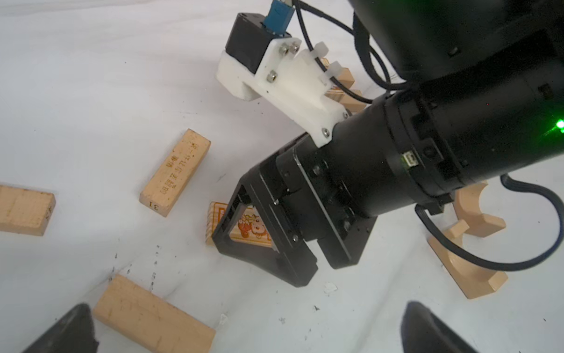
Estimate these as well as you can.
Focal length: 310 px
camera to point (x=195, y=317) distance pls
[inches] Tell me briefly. Close to 8.9in.
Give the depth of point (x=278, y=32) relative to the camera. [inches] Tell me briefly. 7.5in, roughly.
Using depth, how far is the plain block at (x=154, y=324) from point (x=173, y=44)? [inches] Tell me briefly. Best guess: 10.9in.
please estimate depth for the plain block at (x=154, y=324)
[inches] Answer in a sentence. Its depth is about 7.9in.
